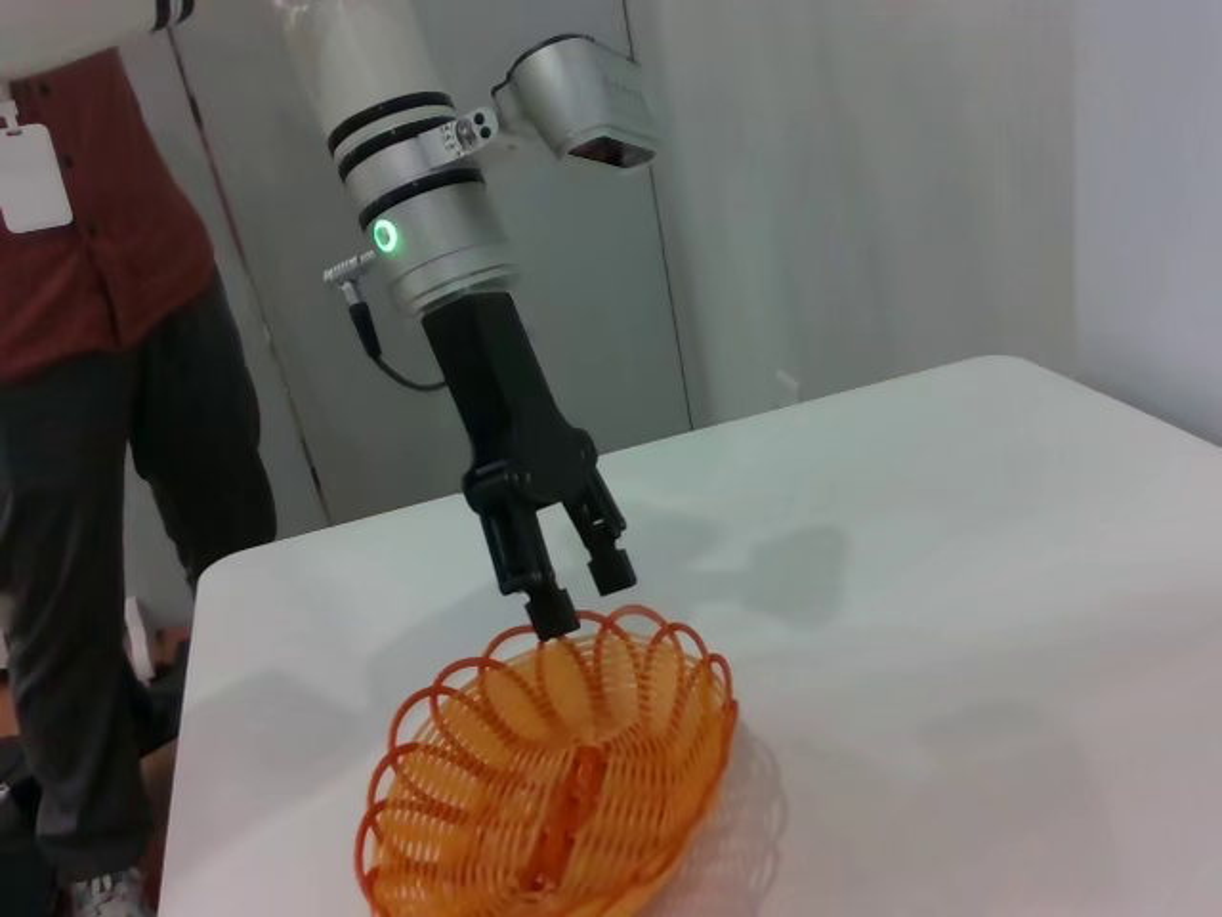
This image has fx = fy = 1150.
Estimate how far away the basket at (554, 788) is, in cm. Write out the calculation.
Real size ≈ 13.7 cm
Edge pixels: (382, 762), (728, 762)
Apparent size = 728 - 382 = 346 px
Depth = focal length · real size / apparent size = 1150 · 13.7 / 346 = 45.5 cm
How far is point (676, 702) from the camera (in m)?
0.490
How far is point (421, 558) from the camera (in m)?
0.707
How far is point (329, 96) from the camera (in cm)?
47.1
